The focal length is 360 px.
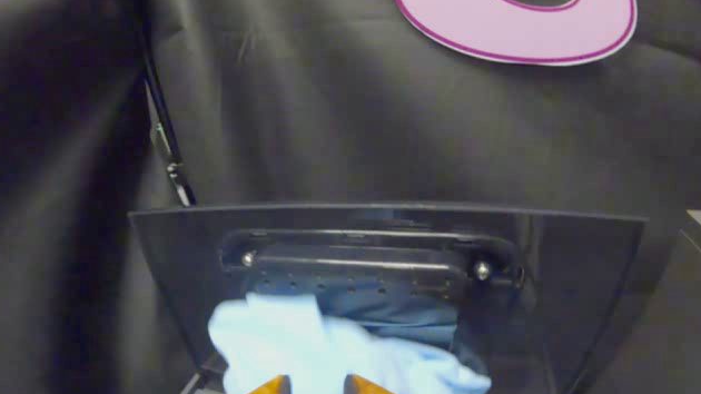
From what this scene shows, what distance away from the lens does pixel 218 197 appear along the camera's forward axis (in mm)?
431

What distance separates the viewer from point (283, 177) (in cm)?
43.4

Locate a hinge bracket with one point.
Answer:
(367,257)

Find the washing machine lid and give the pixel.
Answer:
[568, 307]

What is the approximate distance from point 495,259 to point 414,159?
0.235 m

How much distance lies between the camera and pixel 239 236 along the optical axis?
0.198 m

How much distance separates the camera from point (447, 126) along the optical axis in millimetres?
369

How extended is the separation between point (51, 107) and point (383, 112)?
0.344 metres

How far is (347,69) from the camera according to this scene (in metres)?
0.365

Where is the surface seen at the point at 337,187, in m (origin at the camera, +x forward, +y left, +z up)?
(0.430, 0.015, 0.013)

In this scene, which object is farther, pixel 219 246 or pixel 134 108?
pixel 134 108

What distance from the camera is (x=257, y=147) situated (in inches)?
16.32

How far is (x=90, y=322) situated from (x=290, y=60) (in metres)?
0.389

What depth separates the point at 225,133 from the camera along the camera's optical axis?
39.7cm

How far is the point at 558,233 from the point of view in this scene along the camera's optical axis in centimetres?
16.4

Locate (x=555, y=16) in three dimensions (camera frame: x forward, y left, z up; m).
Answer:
(0.274, -0.205, 0.210)

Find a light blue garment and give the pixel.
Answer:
[323, 352]

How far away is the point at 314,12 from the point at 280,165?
0.207 m

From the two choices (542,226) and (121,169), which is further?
(121,169)

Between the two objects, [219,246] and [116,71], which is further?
[116,71]
